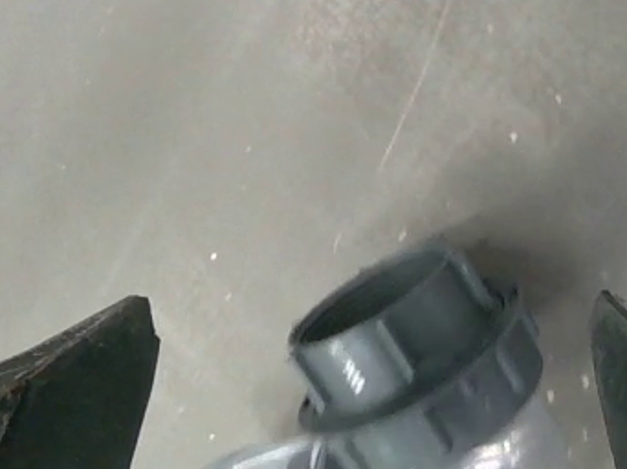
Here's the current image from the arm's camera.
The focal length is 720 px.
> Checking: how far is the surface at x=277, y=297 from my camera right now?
about 0.259 m
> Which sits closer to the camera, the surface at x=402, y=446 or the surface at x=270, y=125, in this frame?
the surface at x=402, y=446
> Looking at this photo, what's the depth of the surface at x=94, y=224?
about 0.304 m
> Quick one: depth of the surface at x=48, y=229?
about 0.320 m
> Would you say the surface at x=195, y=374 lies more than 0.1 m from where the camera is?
yes
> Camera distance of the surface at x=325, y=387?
about 0.178 m
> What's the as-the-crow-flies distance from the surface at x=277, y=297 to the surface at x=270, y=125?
about 0.061 m
